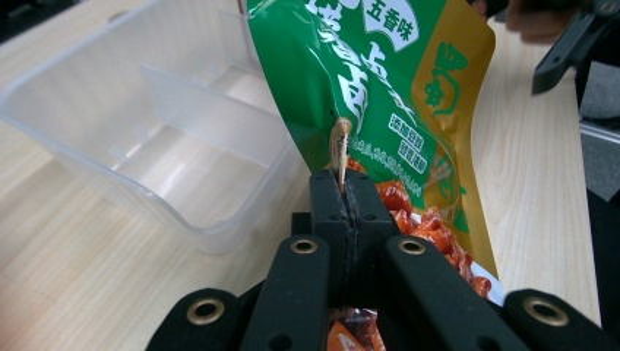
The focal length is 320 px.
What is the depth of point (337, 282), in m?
0.079
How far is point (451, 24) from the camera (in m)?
0.163
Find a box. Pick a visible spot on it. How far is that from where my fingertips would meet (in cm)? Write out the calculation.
Where the fingertips would meet: pixel (338, 193), depth ≈ 11.2 cm
Box: pixel (146, 106), depth ≈ 26.2 cm
Ahead = object depth - fingertip depth = 26.2 - 11.2 = 15.0 cm
Right of the fingertips ≈ -14.5 cm
Down from the fingertips ≈ -6.4 cm
Straight-line distance = sqrt(ahead^2 + right^2 + down^2) = sqrt(15.0^2 + (-14.5)^2 + (-6.4)^2) = 21.8 cm
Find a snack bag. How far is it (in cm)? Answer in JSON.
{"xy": [360, 76], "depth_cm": 12.0}
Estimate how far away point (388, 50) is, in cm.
15.4
